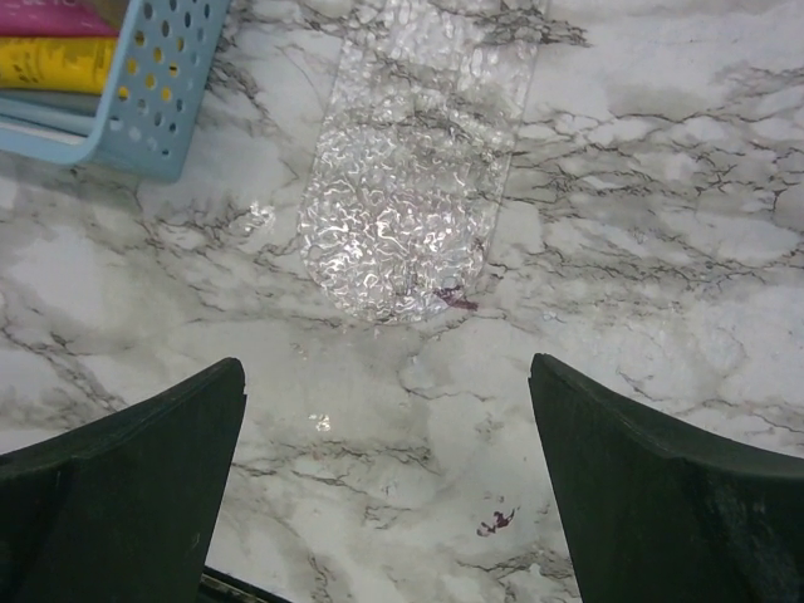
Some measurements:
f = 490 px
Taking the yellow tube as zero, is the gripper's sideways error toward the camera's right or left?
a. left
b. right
b

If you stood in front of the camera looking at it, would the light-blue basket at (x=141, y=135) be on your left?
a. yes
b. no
b

